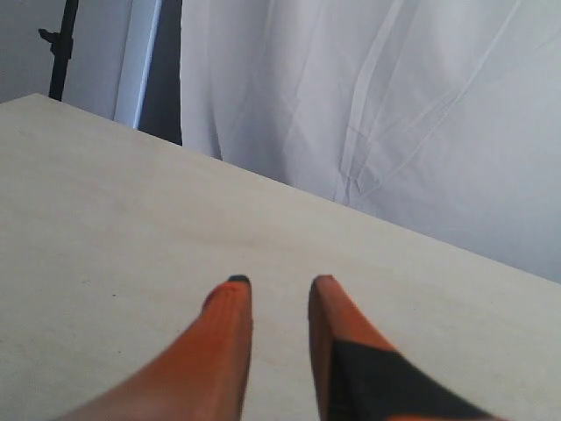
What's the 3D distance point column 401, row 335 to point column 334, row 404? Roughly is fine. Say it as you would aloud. thirty-seven centimetres
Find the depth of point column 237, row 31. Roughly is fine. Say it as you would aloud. seventy-one centimetres
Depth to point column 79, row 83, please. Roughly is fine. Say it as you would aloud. eighty-one centimetres
